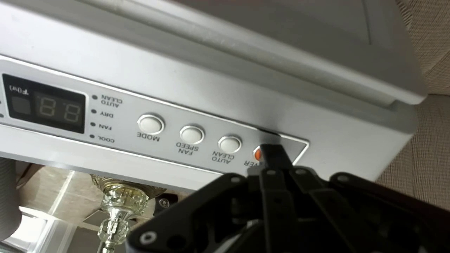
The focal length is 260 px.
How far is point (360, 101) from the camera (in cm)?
16.8
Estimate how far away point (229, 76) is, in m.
0.140
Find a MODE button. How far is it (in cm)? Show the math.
Pixel: (150, 124)
Endpoints: (137, 121), (164, 128)
Span in pixels = sqrt((164 - 137)**2 + (128 - 121)**2) = 28 px
True span ~ 1.6 cm
Depth = focal length * true span / span in pixels = 260 * 1.6 / 28 = 14.9 cm
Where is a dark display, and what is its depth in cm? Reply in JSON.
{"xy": [45, 103], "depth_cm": 14.4}
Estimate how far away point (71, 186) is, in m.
0.776
